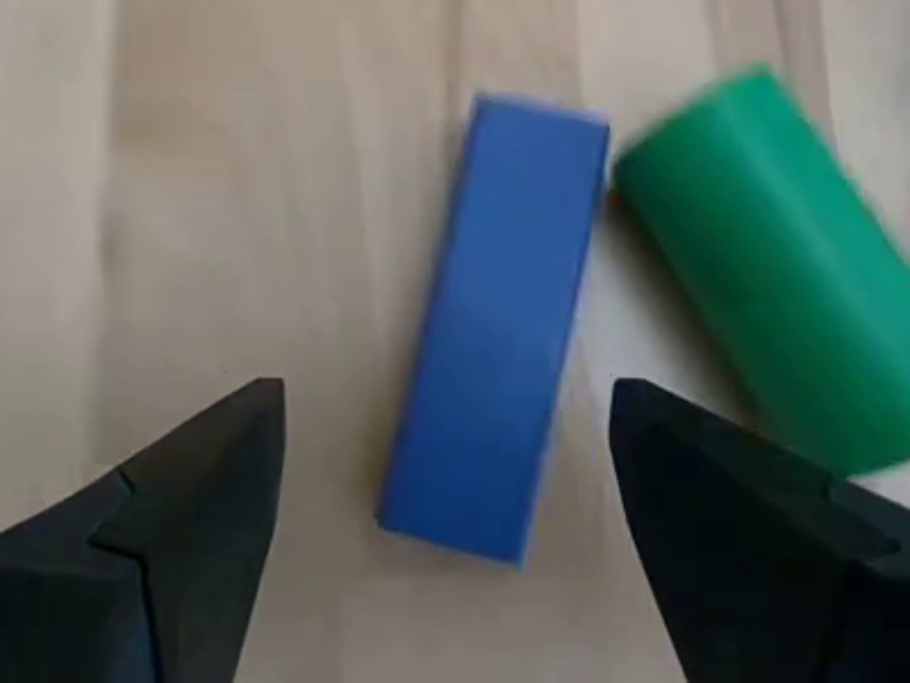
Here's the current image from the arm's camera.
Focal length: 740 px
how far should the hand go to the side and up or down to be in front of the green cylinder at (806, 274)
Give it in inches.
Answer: 2.1 to the right, then 0.7 up
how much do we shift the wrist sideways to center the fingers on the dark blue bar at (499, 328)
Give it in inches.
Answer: 0.3 to the right
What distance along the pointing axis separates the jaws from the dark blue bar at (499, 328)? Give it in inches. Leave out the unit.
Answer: 0.5
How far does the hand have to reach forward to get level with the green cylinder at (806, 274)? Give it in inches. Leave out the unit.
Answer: 0.3
